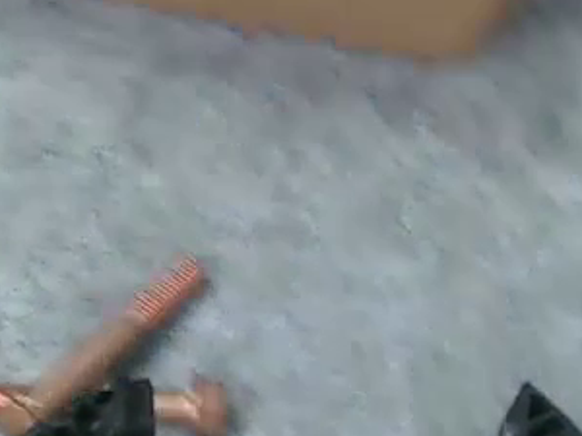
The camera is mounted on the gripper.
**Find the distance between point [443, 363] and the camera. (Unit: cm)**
24.4 cm.

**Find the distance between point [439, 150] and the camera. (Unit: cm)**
26.6 cm.

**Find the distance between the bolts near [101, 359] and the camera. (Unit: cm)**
23.4 cm.

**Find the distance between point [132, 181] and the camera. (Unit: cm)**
26.0 cm.

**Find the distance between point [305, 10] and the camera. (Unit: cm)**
26.0 cm.

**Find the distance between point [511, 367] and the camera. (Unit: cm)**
24.4 cm.

